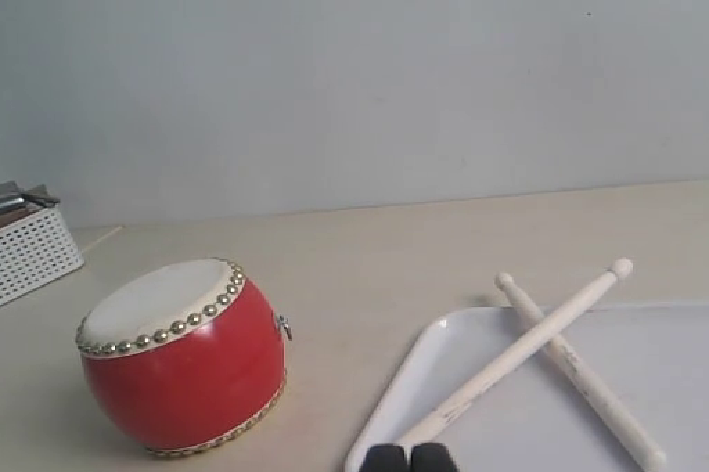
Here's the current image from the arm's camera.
The estimated width of the red drum at (180, 349) is 13.0 cm.
